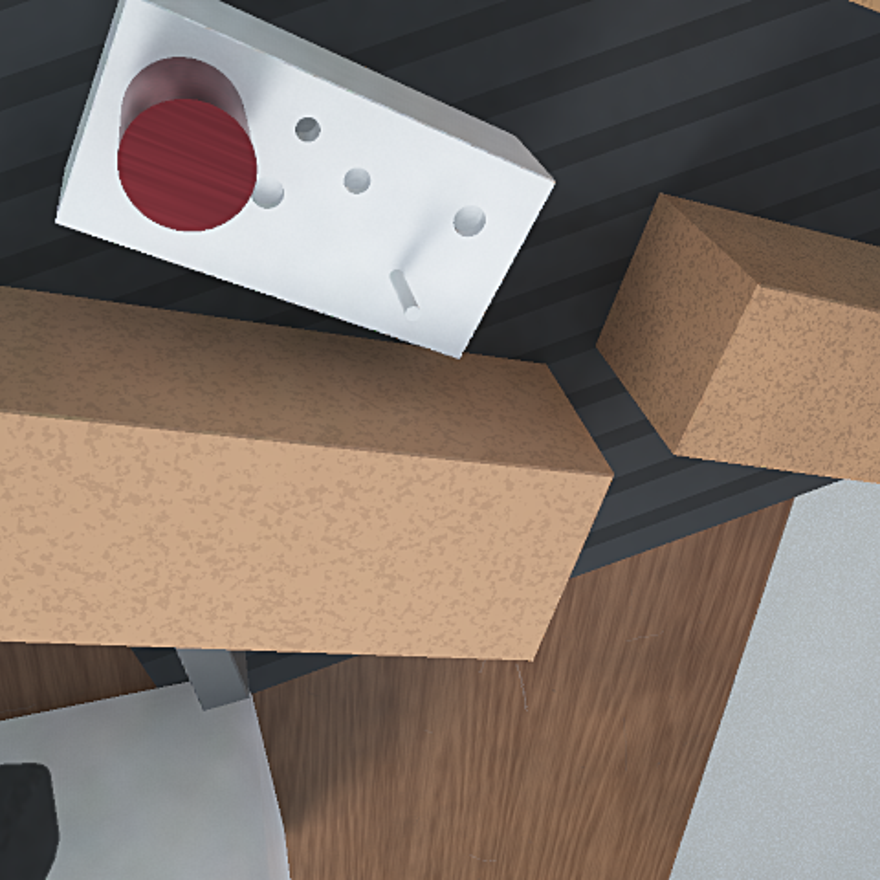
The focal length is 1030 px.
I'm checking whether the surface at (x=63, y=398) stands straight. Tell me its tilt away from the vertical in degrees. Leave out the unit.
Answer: 0
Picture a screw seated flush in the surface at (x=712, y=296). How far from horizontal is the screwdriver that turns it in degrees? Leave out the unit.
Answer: 0
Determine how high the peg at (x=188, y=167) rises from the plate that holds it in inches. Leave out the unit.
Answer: 1.5
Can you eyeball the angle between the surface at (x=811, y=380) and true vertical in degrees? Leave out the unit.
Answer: 90
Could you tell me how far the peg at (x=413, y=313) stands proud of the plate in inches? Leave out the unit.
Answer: 1.0
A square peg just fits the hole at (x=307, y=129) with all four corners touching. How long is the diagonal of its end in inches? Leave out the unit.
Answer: 0.3
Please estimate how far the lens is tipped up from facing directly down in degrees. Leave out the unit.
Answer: 37
